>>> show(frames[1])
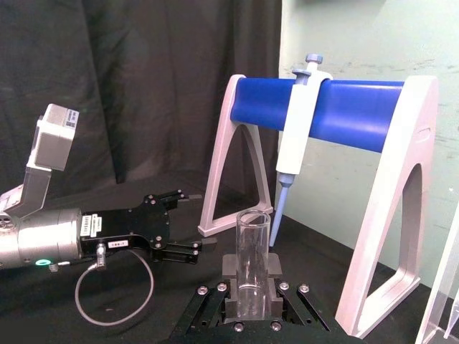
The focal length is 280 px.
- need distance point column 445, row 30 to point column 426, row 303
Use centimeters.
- 50.2 centimetres
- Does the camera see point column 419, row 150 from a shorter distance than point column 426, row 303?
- yes
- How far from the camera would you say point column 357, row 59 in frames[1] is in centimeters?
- 67.9 centimetres
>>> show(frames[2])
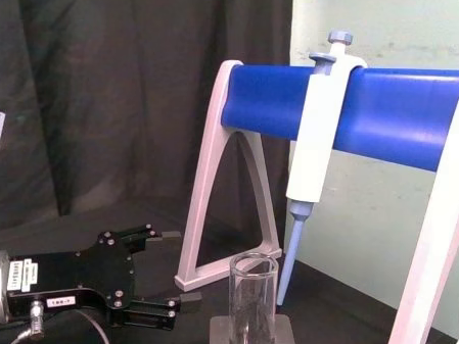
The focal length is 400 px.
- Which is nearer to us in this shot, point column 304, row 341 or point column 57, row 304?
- point column 57, row 304
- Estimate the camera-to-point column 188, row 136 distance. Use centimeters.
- 83.6 centimetres
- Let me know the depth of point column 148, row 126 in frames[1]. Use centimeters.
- 75.6 centimetres
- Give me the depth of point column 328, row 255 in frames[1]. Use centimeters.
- 45.9 centimetres
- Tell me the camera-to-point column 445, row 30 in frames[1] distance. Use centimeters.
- 53.9 centimetres
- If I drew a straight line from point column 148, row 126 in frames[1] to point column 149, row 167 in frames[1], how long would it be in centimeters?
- 11.9 centimetres
